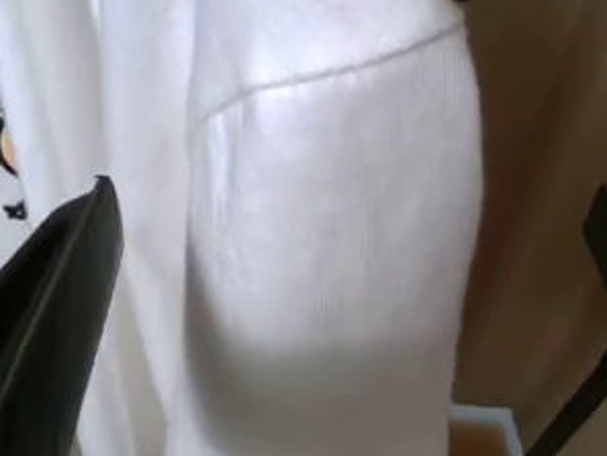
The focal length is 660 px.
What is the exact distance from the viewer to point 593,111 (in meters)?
0.798

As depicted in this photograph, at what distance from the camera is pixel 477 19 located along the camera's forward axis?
840 mm

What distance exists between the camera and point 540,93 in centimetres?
88.0

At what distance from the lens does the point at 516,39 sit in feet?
2.791

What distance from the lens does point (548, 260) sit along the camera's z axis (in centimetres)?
99.8

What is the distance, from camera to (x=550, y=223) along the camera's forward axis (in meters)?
0.947

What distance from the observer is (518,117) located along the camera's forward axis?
3.031 feet

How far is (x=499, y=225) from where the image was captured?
1047 mm

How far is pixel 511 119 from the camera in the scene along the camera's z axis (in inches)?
36.63
